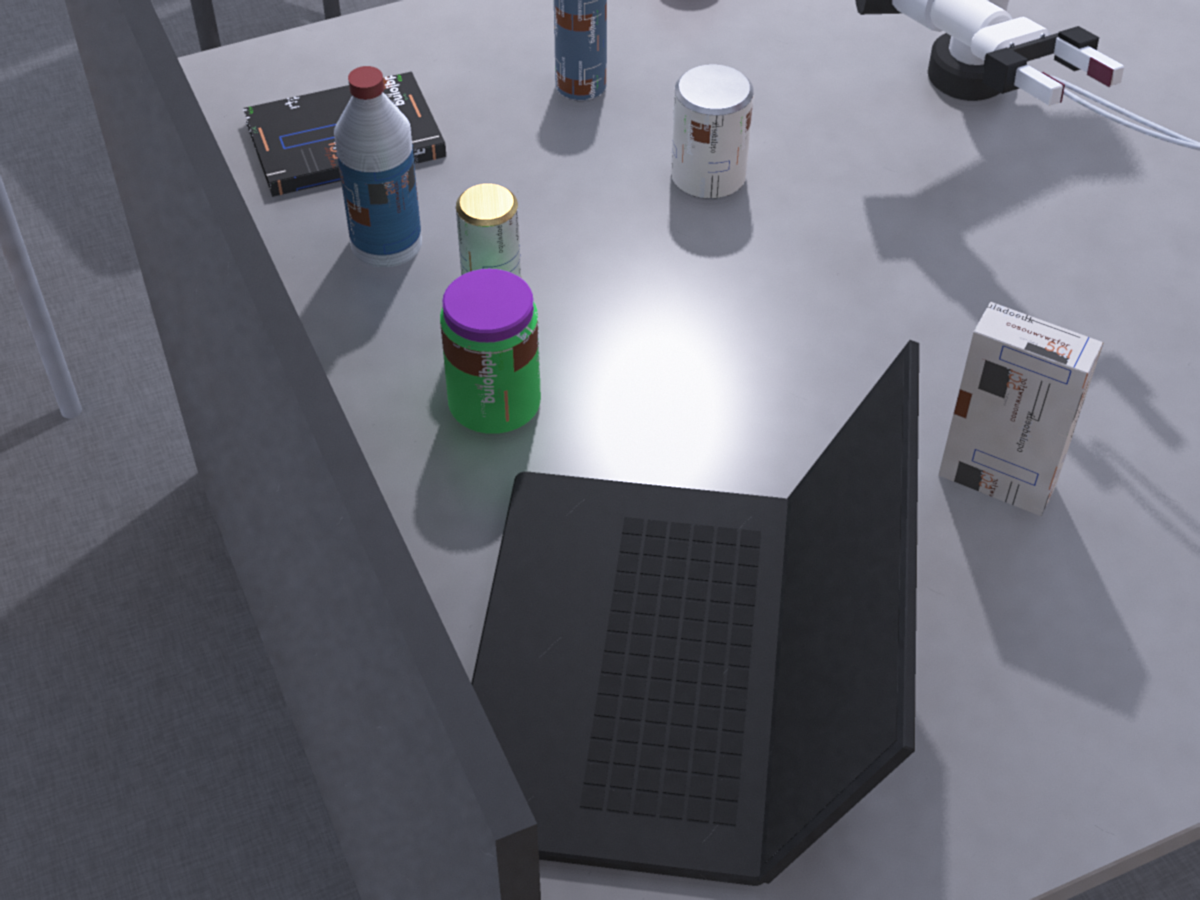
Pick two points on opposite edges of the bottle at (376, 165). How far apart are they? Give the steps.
Physical size ≈ 6.6 cm
Edge pixels: (339, 171), (413, 161)
Size in the image = √((413 − 339)² + (171 − 161)²) = 75 px
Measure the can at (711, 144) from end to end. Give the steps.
Physical size ≈ 12.5 cm
Edge pixels: (709, 198), (715, 65)
Size in the image = √((715 − 709)² + (198 − 65)²) = 133 px
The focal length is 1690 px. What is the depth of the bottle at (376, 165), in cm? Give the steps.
Distance from the camera = focal length × physical size ÷ size in the image = 1690 × 6.6 ÷ 75 = 148.7 cm
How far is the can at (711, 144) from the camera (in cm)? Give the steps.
Distance from the camera = focal length × physical size ÷ size in the image = 1690 × 12.5 ÷ 133 = 158.8 cm
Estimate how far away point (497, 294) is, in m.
1.371
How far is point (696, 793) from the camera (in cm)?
120.6
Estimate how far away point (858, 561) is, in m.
1.180
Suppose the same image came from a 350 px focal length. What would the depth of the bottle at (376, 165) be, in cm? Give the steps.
Distance from the camera = focal length × physical size ÷ size in the image = 350 × 6.6 ÷ 75 = 30.8 cm
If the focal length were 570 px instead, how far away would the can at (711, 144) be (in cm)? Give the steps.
Distance from the camera = focal length × physical size ÷ size in the image = 570 × 12.5 ÷ 133 = 53.6 cm
